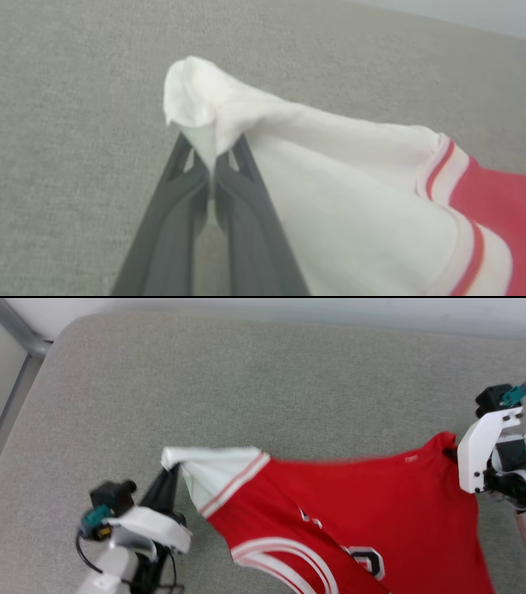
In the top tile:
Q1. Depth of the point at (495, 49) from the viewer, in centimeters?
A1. 39.8

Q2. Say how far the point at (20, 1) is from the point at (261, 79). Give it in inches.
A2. 7.7

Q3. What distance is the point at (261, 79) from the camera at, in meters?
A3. 0.256

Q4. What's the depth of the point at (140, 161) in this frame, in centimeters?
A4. 18.9

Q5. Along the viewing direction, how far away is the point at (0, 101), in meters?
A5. 0.187

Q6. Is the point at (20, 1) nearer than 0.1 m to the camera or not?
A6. No

